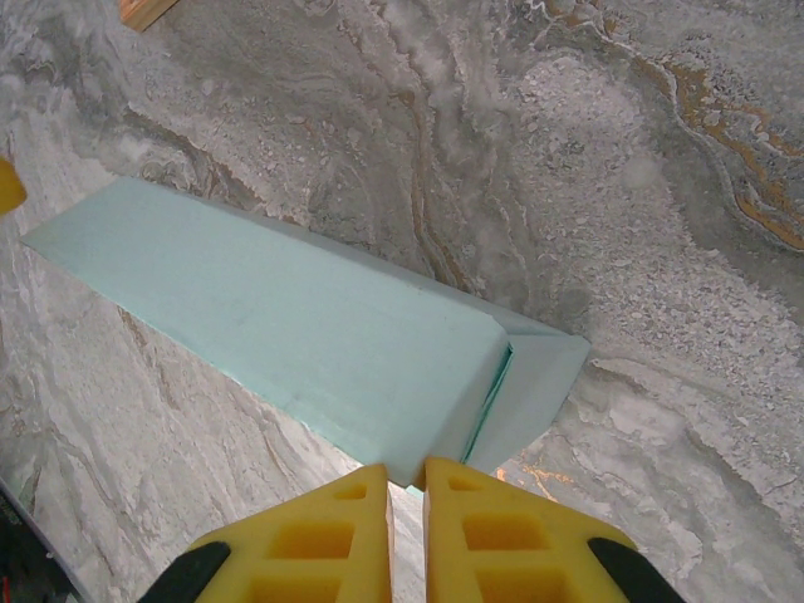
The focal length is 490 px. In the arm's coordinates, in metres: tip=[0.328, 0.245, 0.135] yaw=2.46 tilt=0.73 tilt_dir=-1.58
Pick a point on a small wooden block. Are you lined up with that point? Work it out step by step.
Small wooden block: pixel (138, 19)
Spot straight below the gripper: (480, 452)
Error right in the picture ≈ -0.264 m
Error up in the picture ≈ 0.261 m
Picture right, in the arm's axes = (cos(yaw), sin(yaw)) = (cos(2.46), sin(2.46)) = (-0.777, 0.630)
Picture up, in the arm's axes = (-sin(yaw), cos(yaw)) = (-0.630, -0.777)
Move = error right · picture right + error up · picture up = -0.264 · (-0.777, 0.630) + 0.261 · (-0.630, -0.777) = (0.041, -0.369) m
Target = tip + move = (0.328, 0.245) + (0.041, -0.369) = (0.369, -0.124) m
Length of the move = √(0.041² + (-0.369)²) = 0.371 m
Lined up (within 0.02 m)? 0.371 ≥ 0.02, so no
